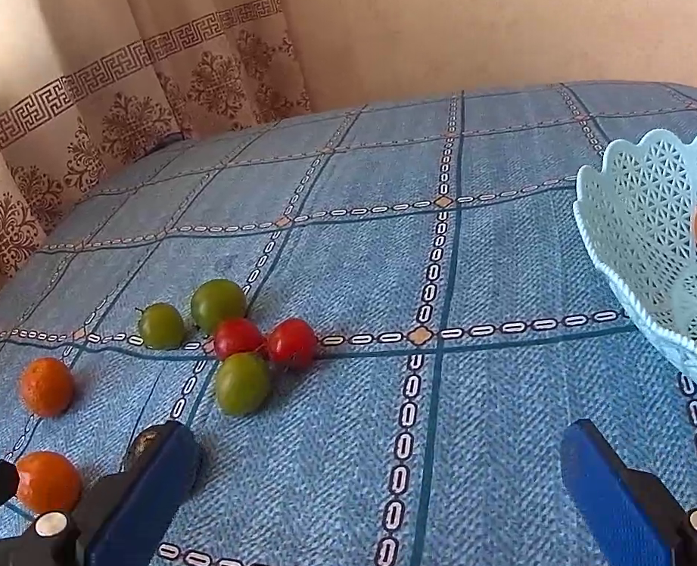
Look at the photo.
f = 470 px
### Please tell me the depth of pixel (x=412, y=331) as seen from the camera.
9.3 inches.

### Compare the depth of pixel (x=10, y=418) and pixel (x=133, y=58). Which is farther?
Pixel (x=133, y=58).

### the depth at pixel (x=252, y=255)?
13.5 inches.

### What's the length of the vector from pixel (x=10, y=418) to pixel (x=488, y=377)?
12.6 inches.

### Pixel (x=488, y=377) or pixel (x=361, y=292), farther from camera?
Pixel (x=361, y=292).

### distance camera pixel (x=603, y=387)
6.9 inches.

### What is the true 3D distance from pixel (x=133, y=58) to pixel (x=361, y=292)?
25.0 inches.

